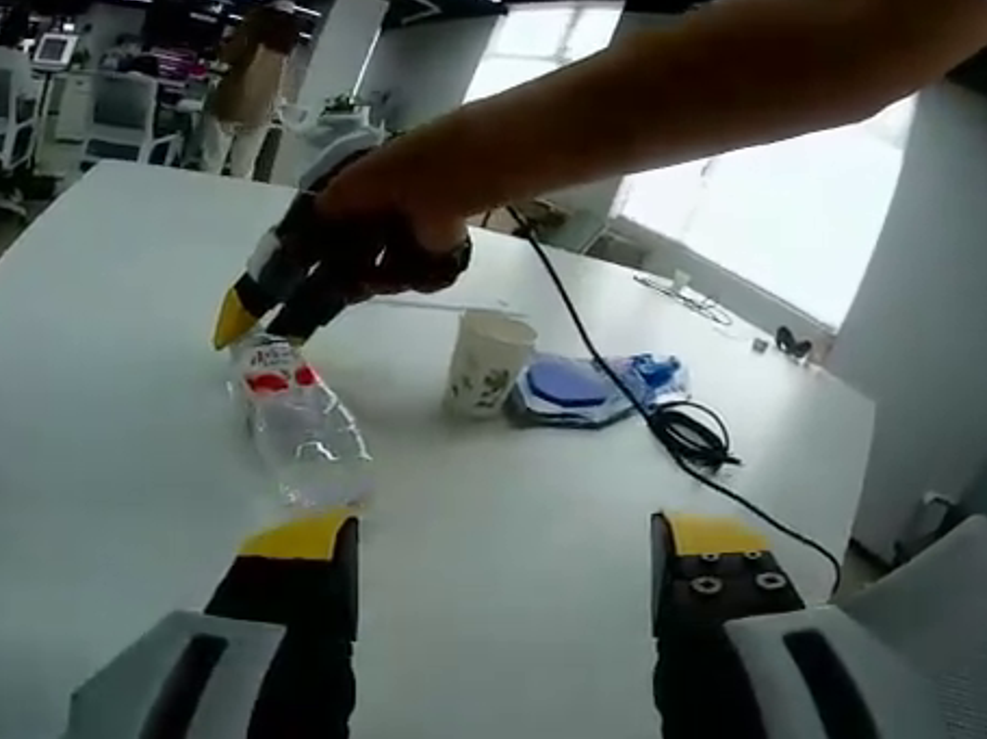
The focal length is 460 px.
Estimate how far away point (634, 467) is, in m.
0.41
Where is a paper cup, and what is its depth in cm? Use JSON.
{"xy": [495, 345], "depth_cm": 36.4}
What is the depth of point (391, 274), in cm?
30.3
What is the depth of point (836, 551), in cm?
35.4
